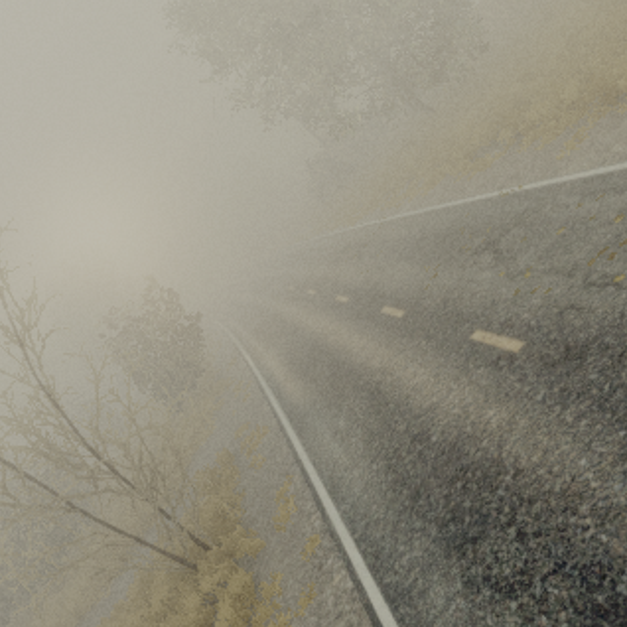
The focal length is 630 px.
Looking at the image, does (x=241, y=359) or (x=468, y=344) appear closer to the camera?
(x=468, y=344)

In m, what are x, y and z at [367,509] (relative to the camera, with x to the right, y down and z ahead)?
(0.68, 2.78, 9.81)

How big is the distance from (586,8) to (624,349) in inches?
628

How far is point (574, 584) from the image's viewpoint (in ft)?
19.8

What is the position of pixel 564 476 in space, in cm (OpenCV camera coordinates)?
(237, 154, 697)

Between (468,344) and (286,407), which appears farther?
(286,407)

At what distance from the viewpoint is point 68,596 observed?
2155 cm

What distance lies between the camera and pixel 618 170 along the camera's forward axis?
434 inches

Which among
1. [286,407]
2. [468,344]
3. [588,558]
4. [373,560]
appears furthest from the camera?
[286,407]

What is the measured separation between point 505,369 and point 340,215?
85.6ft

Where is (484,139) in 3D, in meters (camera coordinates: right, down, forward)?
(4.84, -5.23, 19.30)

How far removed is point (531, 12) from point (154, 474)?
25.5 metres

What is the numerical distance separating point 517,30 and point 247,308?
20.1 m

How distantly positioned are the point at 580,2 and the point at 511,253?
13611 millimetres

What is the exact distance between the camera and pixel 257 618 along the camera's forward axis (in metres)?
10.6

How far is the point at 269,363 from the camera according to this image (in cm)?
2235

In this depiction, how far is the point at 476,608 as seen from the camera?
6.78 metres

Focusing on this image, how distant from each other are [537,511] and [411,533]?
78.3 inches

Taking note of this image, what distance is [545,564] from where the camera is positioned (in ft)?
21.1

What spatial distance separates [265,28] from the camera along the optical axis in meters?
25.0

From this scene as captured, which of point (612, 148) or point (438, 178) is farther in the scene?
point (438, 178)

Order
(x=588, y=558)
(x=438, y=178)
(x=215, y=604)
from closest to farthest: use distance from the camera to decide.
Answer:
1. (x=588, y=558)
2. (x=215, y=604)
3. (x=438, y=178)

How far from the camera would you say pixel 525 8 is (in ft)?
98.0
